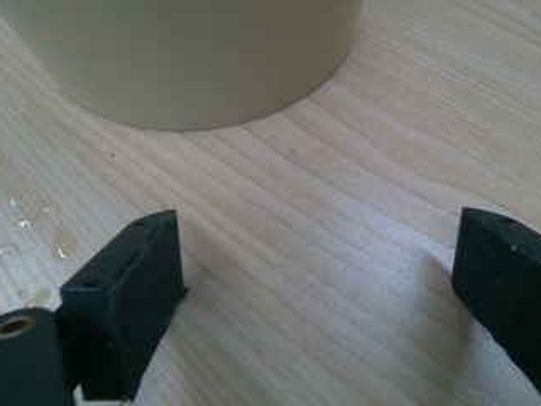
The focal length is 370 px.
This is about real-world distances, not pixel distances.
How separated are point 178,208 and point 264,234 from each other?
2.8 cm

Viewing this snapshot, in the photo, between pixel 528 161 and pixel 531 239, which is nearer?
pixel 531 239

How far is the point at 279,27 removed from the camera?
104mm

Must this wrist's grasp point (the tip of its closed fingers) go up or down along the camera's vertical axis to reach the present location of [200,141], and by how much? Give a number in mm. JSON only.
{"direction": "up", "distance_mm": 28}

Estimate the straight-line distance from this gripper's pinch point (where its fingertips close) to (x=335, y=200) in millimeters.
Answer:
10

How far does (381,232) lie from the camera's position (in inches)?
4.25

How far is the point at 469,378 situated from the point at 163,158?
0.358 ft

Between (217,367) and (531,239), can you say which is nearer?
(531,239)

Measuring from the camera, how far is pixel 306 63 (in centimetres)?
12.1

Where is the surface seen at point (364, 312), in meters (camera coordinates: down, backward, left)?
(0.029, -0.097, -0.025)

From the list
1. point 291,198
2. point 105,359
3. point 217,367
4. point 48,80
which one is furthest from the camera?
point 48,80

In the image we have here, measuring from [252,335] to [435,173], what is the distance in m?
0.076

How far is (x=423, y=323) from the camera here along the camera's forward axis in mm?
95

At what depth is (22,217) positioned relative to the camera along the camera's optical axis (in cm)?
11.6

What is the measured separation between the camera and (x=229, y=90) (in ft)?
0.379

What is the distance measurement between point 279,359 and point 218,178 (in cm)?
5.8

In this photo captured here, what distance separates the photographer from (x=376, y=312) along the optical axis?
9.7 cm

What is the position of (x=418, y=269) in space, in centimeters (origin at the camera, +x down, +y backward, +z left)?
(1.9, -10.2, -4.2)

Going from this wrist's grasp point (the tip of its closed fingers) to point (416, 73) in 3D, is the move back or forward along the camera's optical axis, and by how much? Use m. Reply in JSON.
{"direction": "forward", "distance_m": 0.028}

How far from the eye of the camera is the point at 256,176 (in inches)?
4.70

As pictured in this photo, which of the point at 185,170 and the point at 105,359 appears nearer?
the point at 105,359

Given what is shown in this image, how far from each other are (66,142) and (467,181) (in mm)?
135

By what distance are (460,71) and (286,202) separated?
0.089 m

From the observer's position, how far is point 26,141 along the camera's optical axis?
0.131m

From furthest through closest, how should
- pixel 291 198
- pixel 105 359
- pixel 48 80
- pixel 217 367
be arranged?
1. pixel 48 80
2. pixel 291 198
3. pixel 217 367
4. pixel 105 359

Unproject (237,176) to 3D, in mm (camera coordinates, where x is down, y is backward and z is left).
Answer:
(-8, -120, 10)

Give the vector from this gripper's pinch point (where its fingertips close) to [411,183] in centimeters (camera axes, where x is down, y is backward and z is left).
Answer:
(-1.3, -0.4, -3.2)
